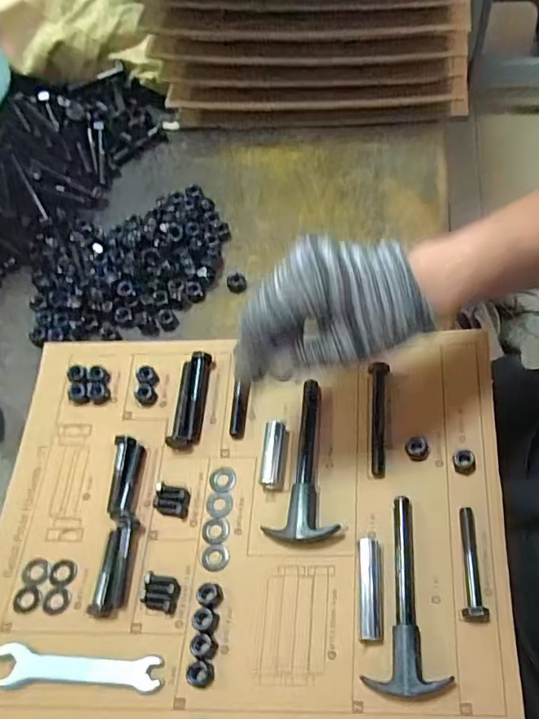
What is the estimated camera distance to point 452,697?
0.861 ft

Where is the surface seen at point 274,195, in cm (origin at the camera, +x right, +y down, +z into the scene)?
(1.4, -14.9, 55.3)

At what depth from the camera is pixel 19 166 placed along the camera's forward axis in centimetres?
55.7

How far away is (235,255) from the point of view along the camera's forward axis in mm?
517

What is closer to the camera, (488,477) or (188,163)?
(488,477)

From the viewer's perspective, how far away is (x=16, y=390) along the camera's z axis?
1.599ft

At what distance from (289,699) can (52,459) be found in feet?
0.874

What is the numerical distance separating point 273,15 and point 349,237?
0.198 meters

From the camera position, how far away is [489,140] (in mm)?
1832

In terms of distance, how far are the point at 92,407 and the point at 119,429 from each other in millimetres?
32

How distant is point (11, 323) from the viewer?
0.527m

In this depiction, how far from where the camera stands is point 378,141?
0.569 m

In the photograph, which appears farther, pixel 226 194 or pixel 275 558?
pixel 226 194

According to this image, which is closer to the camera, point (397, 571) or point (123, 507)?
point (397, 571)

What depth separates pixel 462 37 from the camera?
504 millimetres

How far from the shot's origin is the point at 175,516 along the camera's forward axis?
1.246ft

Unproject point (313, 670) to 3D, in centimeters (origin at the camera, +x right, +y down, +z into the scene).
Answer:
(2.8, 20.4, 29.5)

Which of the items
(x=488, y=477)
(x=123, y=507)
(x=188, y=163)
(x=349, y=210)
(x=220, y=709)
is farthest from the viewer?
(x=188, y=163)

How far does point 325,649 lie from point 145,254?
373 mm

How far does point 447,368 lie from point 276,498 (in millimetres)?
170

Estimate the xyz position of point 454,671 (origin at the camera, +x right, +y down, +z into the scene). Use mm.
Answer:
(116, 199, 272)

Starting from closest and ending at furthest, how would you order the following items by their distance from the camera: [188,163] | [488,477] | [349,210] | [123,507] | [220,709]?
1. [220,709]
2. [488,477]
3. [123,507]
4. [349,210]
5. [188,163]

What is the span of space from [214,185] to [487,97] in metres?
1.549
